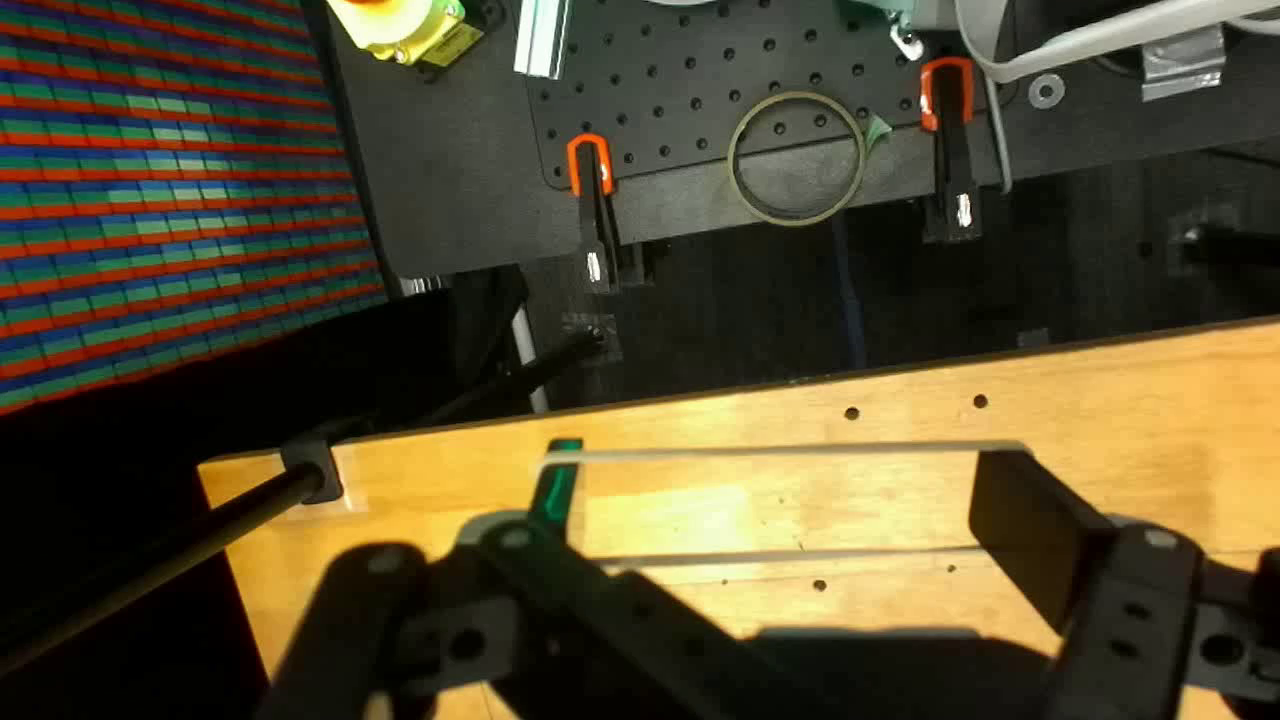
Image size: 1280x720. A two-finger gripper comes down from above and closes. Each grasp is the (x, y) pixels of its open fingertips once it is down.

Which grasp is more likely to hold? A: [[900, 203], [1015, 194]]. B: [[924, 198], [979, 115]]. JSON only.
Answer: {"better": "A", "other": "slips"}

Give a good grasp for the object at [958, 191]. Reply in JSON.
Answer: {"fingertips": [[918, 163], [984, 151]]}

